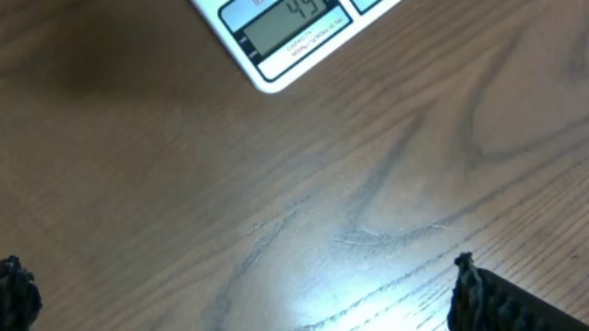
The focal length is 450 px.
How far away does the spot at pixel (137,246) sit from the point where this was shot?
[A] 27.6 centimetres
[B] 60.0 centimetres
[C] 12.7 centimetres
[D] 130.2 centimetres
A
What's the depth to the spot at pixel (71,231)?
[A] 27.0 centimetres
[B] 107.4 centimetres
[C] 53.9 centimetres
A
I want the one farther from the camera, the spot at pixel (525,34) or the spot at pixel (55,11).
[A] the spot at pixel (55,11)
[B] the spot at pixel (525,34)
B
At what distance from the camera does the spot at pixel (129,95) appear?
[A] 15.2 centimetres
[B] 4.7 centimetres
[C] 27.3 centimetres
[D] 8.5 centimetres
C
Would the spot at pixel (336,156) be more than 50 centimetres from the camera in this shot?
[A] Yes
[B] No
B
distance from camera to the spot at pixel (379,252)?
[A] 42.0 centimetres
[B] 29.9 centimetres
B
Measure the straight-line distance from the spot at pixel (379,252) to the spot at pixel (129,95).
[A] 5.8 centimetres
[B] 10.5 centimetres
[C] 34.5 centimetres
[D] 19.1 centimetres
D
